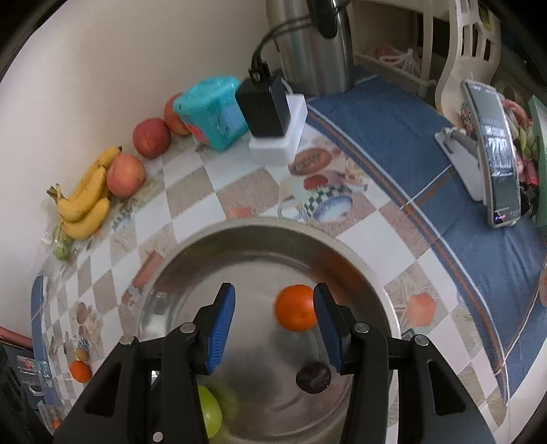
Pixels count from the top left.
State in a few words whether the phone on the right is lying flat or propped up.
Propped up
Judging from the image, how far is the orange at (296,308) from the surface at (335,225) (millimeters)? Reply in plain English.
Roughly 88 millimeters.
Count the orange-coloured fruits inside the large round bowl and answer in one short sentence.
There is one orange-coloured fruit in the bowl.
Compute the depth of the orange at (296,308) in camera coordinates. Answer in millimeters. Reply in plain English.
Roughly 140 millimeters from the viewpoint.
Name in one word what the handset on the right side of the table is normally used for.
Calling
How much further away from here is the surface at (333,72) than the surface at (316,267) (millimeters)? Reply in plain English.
The surface at (333,72) sits 80 millimeters further back.
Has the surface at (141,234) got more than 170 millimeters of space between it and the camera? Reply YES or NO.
YES
